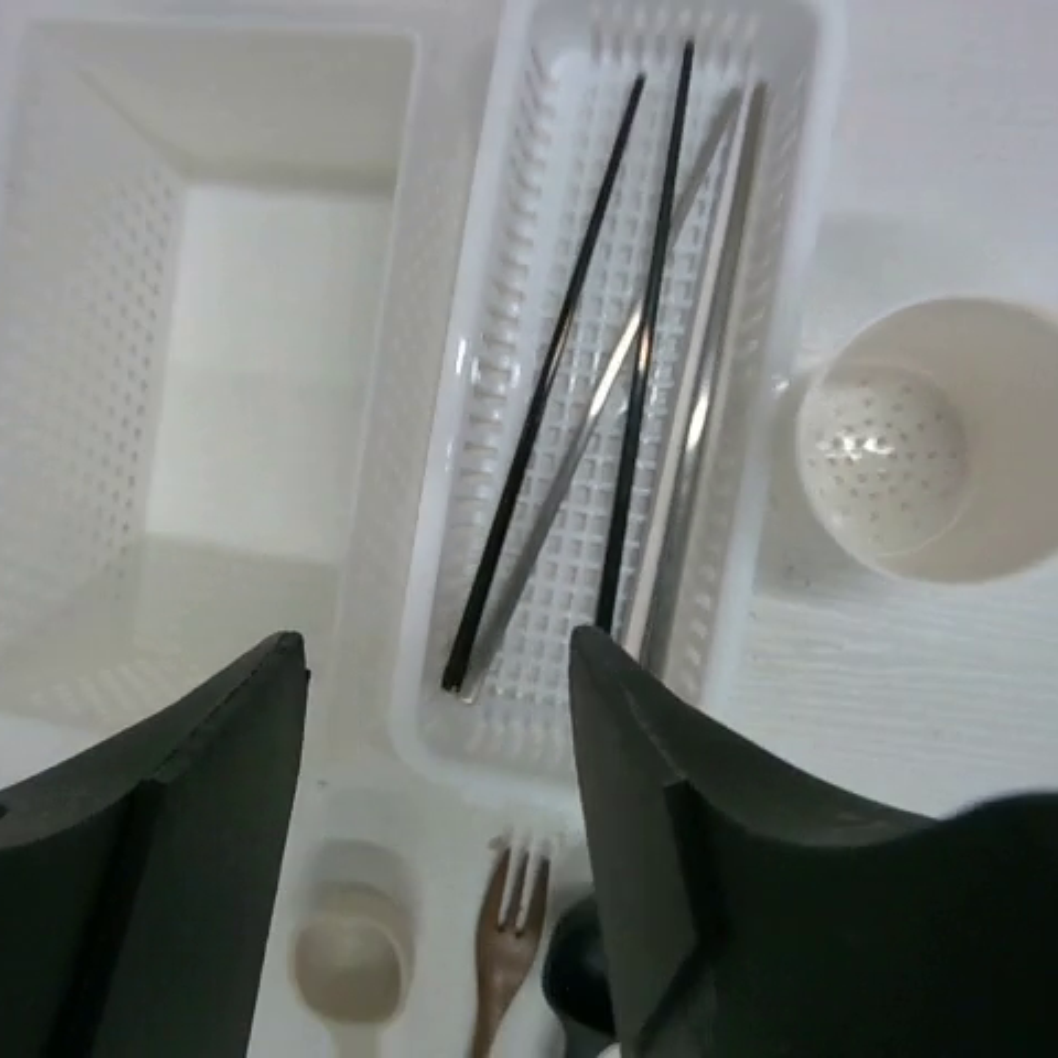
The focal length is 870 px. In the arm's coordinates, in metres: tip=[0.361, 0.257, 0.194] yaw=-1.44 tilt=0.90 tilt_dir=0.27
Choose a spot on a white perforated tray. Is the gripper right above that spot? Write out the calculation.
White perforated tray: pixel (574, 56)
Spot straight below the gripper: (540, 595)
Offset right in the picture ≈ 0.017 m
Offset up in the picture ≈ 0.187 m
Picture right, in the arm's axes = (cos(yaw), sin(yaw)) = (cos(-1.44), sin(-1.44)) = (0.130, -0.991)
Picture up, in the arm's axes = (-sin(yaw), cos(yaw)) = (0.991, 0.130)
Move = offset right × picture right + offset up × picture up = 0.017 × (0.130, -0.991) + 0.187 × (0.991, 0.130) = (0.188, 0.007) m
Goal = tip + move = (0.361, 0.257) + (0.188, 0.007) = (0.549, 0.264) m
Length of the move = √(0.188² + 0.007²) = 0.188 m
Lined up (within 0.02 m)? 0.188 ≥ 0.02, so no
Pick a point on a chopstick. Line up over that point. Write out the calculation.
Chopstick: pixel (455, 671)
Spot straight below the gripper: (540, 595)
Offset right in the picture ≈ -0.031 m
Offset up in the picture ≈ -0.027 m
Picture right, in the arm's axes = (cos(yaw), sin(yaw)) = (cos(-1.44), sin(-1.44)) = (0.130, -0.991)
Picture up, in the arm's axes = (-sin(yaw), cos(yaw)) = (0.991, 0.130)
Move = offset right × picture right + offset up × picture up = -0.031 × (0.130, -0.991) + (-0.027) × (0.991, 0.130) = (-0.031, 0.027) m
Goal = tip + move = (0.361, 0.257) + (-0.031, 0.027) = (0.330, 0.284) m
Length of the move = √((-0.031)² + 0.027²) = 0.041 m
Lined up to begin with (within 0.02 m)? 0.041 ≥ 0.02, so no
